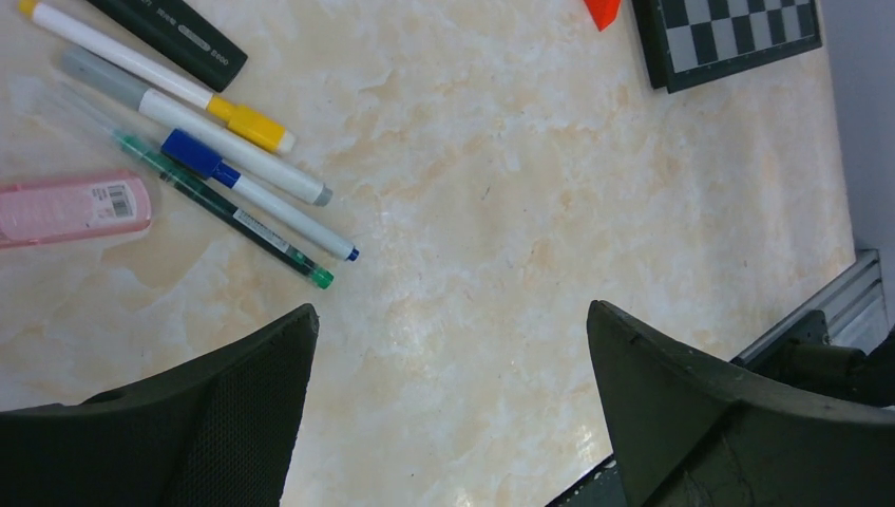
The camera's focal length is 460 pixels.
[INFO] left or right the white pen at (82, 66): Left.
[INFO] fingertip distance (the black highlighter): 0.183 meters.
